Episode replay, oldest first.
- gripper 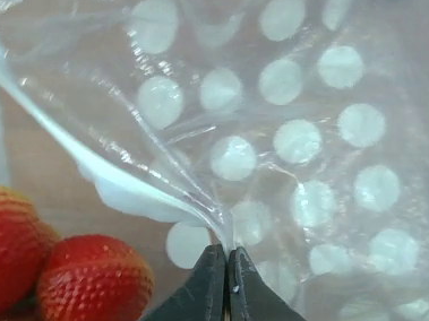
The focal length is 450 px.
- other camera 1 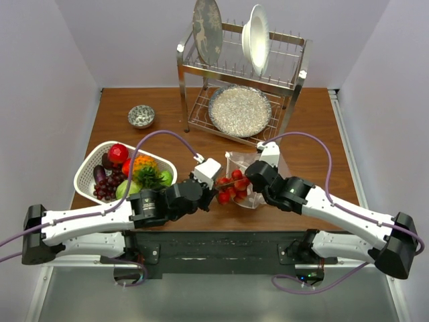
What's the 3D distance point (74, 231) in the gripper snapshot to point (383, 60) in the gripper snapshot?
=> Looks like 22 centimeters.
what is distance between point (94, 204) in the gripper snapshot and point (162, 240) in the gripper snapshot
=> It comes to 5 centimeters.
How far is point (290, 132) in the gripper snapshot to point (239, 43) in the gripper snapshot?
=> Around 6 centimeters.
